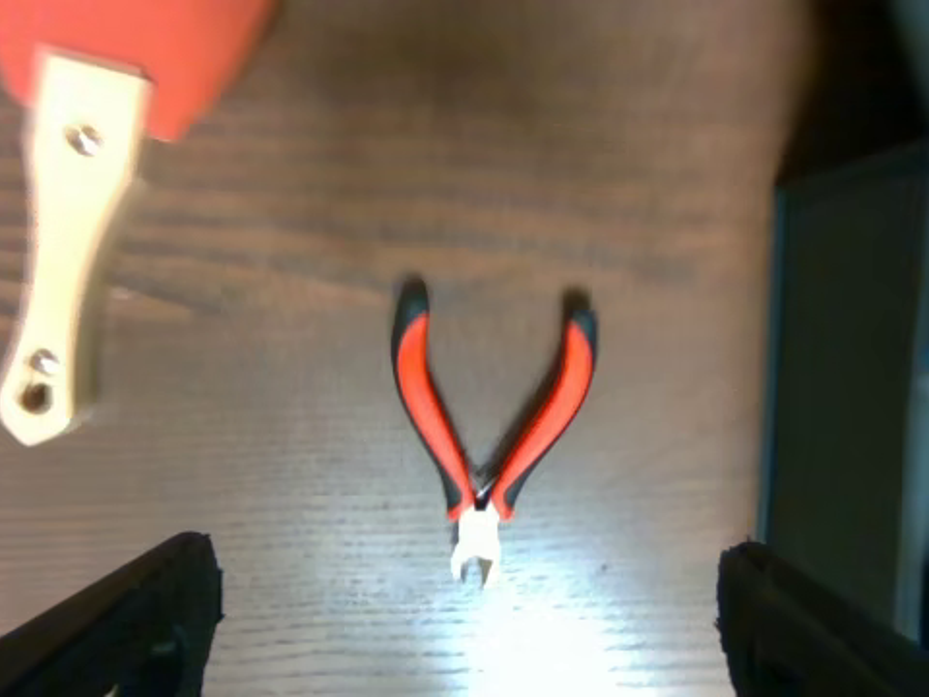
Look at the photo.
So that the arms' paths don't cross, which object should the left-hand arm in the image handle, the pliers at pixel (479, 504) or the orange scraper at pixel (117, 66)?
the orange scraper
Cropping steadily from the right border, which object starts losing pixels first: the orange scraper at pixel (117, 66) or the pliers at pixel (479, 504)?
the pliers
Which has less clearance from the photo's top edge, the pliers at pixel (479, 504) or the orange scraper at pixel (117, 66)?
the orange scraper
